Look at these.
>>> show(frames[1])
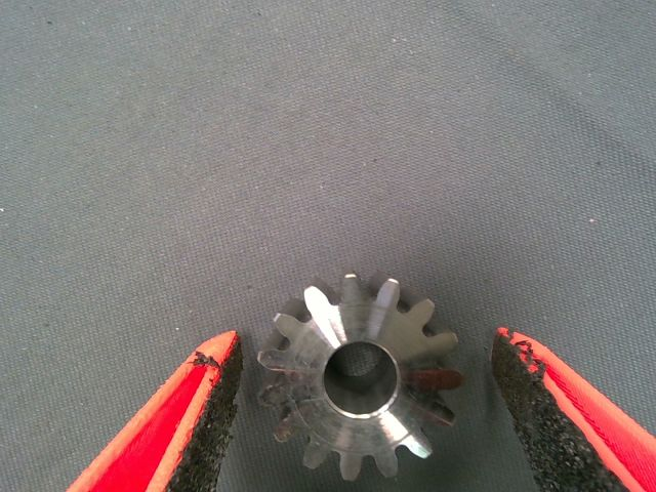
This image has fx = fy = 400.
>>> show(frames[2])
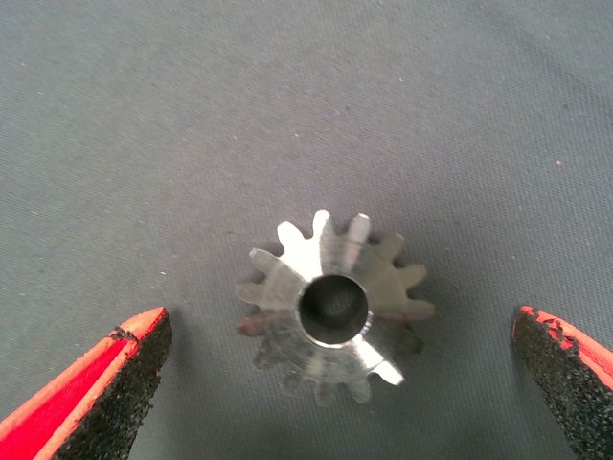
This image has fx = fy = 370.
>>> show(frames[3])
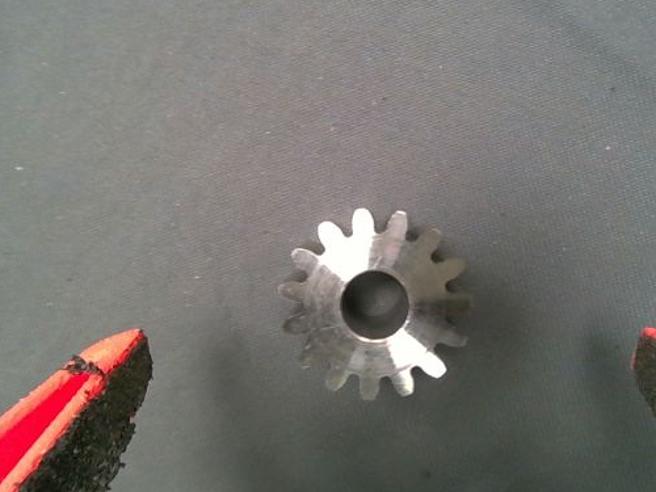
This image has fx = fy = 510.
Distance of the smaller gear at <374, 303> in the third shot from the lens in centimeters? 12.2 centimetres.
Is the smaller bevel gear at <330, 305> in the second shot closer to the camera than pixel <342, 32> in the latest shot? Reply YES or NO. YES.
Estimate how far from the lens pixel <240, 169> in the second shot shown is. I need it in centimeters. 10.2 centimetres.
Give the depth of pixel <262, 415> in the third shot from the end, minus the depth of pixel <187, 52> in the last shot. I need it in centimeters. -2.7 centimetres.
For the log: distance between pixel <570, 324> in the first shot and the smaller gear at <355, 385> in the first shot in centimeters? 6.1 centimetres.
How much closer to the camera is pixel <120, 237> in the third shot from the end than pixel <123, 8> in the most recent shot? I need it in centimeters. 2.8 centimetres.
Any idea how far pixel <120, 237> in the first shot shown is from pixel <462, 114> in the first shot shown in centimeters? 9.7 centimetres.
